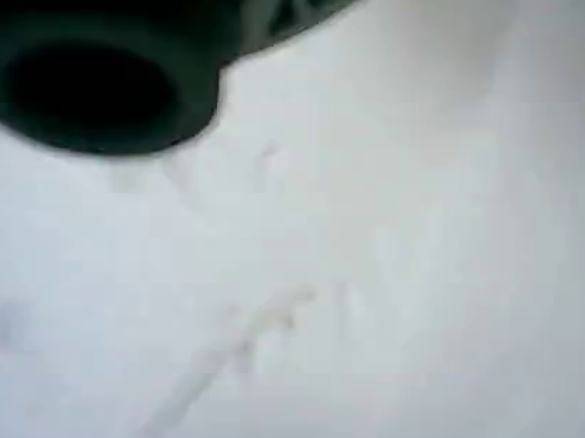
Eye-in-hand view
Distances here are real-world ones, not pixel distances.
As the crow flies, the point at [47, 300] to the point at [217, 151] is eight centimetres.
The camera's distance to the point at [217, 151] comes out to twenty centimetres.
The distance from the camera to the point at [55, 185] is twenty-one centimetres.
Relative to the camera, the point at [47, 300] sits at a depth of twenty-two centimetres.
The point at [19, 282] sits twenty-two centimetres from the camera.
